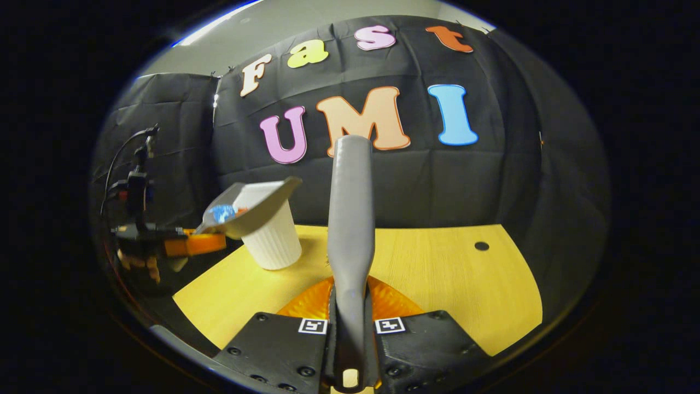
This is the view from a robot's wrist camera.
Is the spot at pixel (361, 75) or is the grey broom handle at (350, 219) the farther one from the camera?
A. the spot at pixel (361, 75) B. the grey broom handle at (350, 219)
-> A
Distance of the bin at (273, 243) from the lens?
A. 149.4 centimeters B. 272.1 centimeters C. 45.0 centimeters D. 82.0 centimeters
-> C
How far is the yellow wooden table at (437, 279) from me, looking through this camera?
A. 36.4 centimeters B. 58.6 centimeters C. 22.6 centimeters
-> A
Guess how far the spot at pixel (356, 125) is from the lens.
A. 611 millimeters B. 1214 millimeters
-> A
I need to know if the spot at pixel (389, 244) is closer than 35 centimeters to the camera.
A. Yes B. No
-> B
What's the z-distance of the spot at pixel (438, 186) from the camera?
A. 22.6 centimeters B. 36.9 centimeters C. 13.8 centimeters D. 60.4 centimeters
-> D
